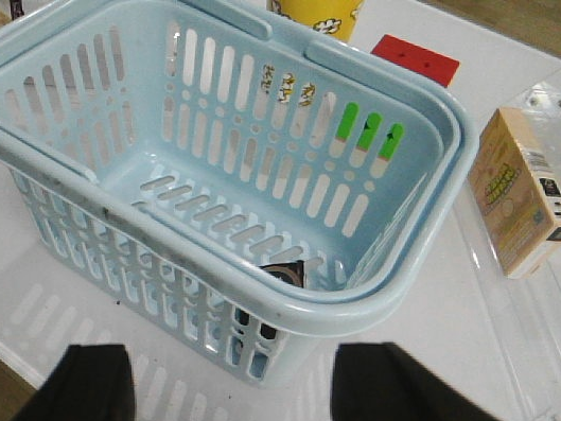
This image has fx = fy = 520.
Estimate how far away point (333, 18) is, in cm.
53.6
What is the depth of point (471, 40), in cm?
75.7
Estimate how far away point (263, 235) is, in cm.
50.3
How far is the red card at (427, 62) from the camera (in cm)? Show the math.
Real size: about 8.7 cm
Endpoints: (380, 41), (454, 75)
Size in the image = sqrt((454 - 380)^2 + (75 - 41)^2) = 81 px
Depth = focal length * real size / size in the image = 520 * 8.7 / 81 = 55.9 cm
